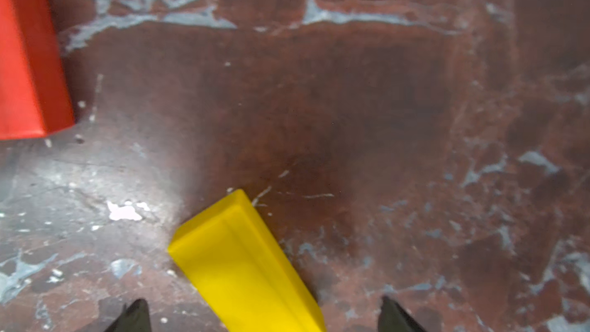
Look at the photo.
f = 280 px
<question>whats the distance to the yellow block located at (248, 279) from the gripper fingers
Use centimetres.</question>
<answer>1 cm.</answer>
